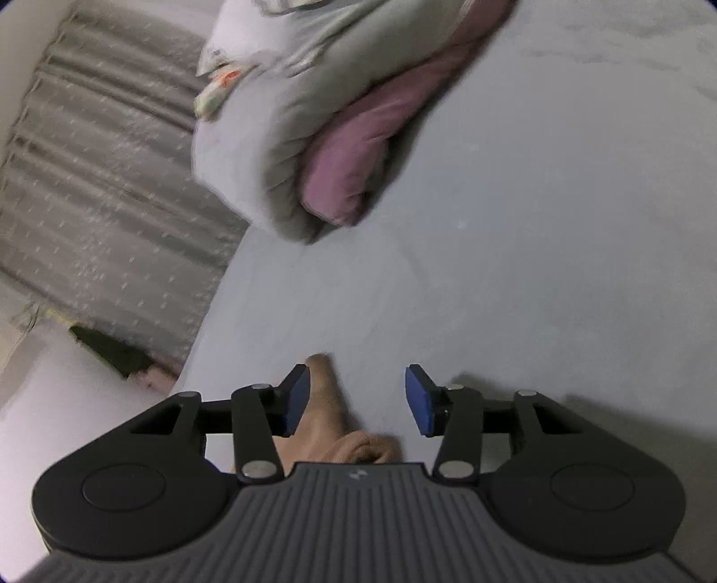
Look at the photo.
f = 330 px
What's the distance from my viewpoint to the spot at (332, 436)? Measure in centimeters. It's 20.0 centimeters away.
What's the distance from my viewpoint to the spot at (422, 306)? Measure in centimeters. It's about 20.7 centimeters away.
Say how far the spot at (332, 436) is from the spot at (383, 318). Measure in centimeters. roughly 9.0 centimeters
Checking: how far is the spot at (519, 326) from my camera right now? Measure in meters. That's 0.140 meters.
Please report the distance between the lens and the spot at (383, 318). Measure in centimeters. Around 23.9 centimeters.
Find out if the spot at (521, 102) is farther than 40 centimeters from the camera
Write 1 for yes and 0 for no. 0
